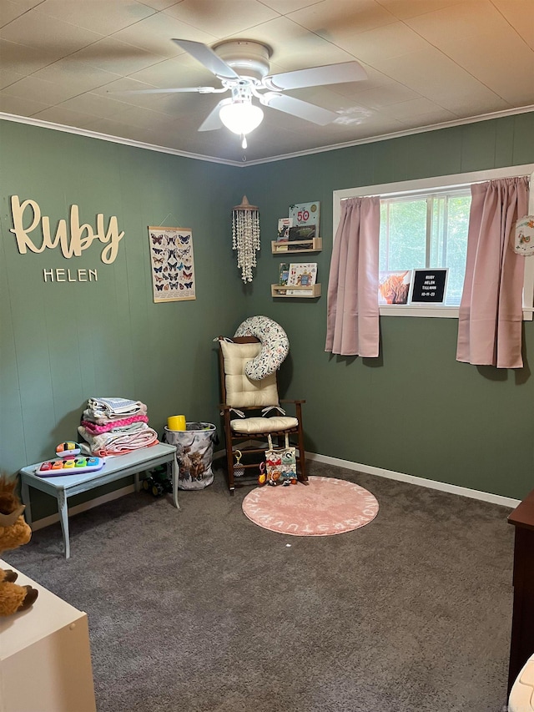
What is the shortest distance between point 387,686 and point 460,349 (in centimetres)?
218

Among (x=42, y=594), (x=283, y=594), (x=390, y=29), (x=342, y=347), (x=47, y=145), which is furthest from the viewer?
(x=342, y=347)

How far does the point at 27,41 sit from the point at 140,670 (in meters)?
2.55

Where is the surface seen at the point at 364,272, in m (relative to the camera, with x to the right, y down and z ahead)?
(0.71, -0.61, 3.85)

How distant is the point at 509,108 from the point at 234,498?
120 inches

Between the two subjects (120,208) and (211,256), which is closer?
(120,208)

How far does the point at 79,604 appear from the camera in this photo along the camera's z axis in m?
2.56

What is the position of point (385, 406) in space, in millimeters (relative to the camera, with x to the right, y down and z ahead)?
(901, 379, 3990)

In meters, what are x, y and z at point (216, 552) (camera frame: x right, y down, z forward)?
(-0.29, 1.13, 3.03)

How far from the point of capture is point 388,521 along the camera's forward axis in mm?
3332

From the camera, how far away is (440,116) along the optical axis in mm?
3240

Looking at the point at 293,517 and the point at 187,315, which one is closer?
the point at 293,517

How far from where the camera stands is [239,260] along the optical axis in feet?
14.8

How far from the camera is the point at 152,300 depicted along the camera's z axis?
3951mm

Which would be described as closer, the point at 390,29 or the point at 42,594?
the point at 42,594

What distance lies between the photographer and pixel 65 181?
337cm

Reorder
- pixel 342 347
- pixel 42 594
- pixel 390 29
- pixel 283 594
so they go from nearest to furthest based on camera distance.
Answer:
1. pixel 42 594
2. pixel 390 29
3. pixel 283 594
4. pixel 342 347

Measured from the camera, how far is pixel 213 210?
4363mm

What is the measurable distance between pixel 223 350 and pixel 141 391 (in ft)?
2.32

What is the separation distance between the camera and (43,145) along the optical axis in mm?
3236

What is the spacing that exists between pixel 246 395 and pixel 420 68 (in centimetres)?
256

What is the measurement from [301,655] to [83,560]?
141 centimetres

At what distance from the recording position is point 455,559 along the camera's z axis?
2889 millimetres
